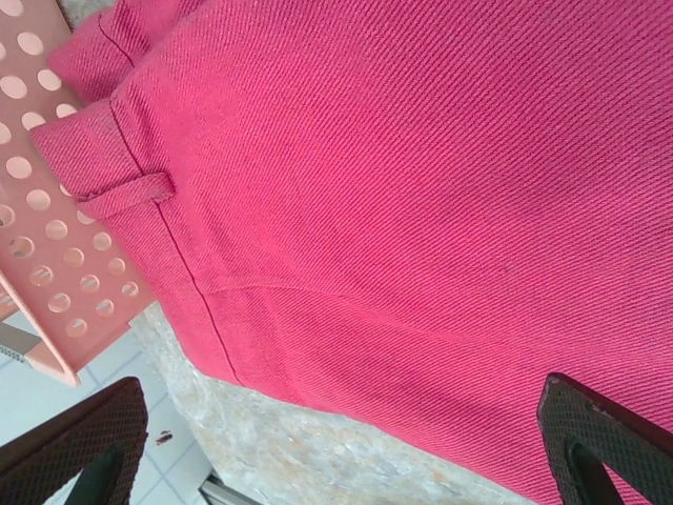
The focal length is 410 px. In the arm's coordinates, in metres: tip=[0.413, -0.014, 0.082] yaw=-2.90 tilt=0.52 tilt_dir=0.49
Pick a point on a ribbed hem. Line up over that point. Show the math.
Ribbed hem: at (89, 62)
Where the gripper would land: (438, 250)
Gap right in the image ≈ -0.155 m
Gap up in the image ≈ 0.056 m
Image right, in the arm's axes = (cos(yaw), sin(yaw)) = (cos(-2.90), sin(-2.90)) = (-0.971, -0.239)
Image up, in the arm's axes = (-sin(yaw), cos(yaw)) = (0.239, -0.971)
Move = gap right × image right + gap up × image up = -0.155 × (-0.971, -0.239) + 0.056 × (0.239, -0.971) = (0.164, -0.017) m
Target = tip + move = (0.413, -0.014) + (0.164, -0.017) = (0.577, -0.031) m
Distance to move = √(0.164² + (-0.017)²) = 0.165 m
Lined up already (within 0.02 m)? 0.165 ≥ 0.02, so no
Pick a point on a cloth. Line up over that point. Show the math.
Cloth: at (391, 210)
Where the gripper would land: (438, 250)
Gap right in the image ≈ -0.018 m
Gap up in the image ≈ 0.013 m
Image right, in the arm's axes = (cos(yaw), sin(yaw)) = (cos(-2.90), sin(-2.90)) = (-0.971, -0.239)
Image up, in the arm's axes = (-sin(yaw), cos(yaw)) = (0.239, -0.971)
Move = gap right × image right + gap up × image up = -0.018 × (-0.971, -0.239) + 0.013 × (0.239, -0.971) = (0.021, -0.008) m
Target = tip + move = (0.413, -0.014) + (0.021, -0.008) = (0.434, -0.022) m
Distance to move = √(0.021² + (-0.008)²) = 0.022 m
Lined up already (within 0.02 m)? 0.022 ≥ 0.02, so no
